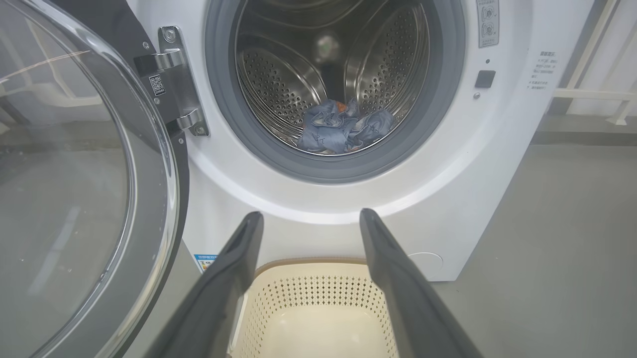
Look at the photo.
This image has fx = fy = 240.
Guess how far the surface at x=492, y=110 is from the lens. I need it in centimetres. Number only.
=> 32.1
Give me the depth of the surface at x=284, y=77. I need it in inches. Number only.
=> 22.9
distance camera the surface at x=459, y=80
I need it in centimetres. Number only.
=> 30.2
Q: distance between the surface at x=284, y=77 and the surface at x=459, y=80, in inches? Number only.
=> 15.6
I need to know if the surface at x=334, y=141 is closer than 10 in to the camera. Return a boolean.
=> false
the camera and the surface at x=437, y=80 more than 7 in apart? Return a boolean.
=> true
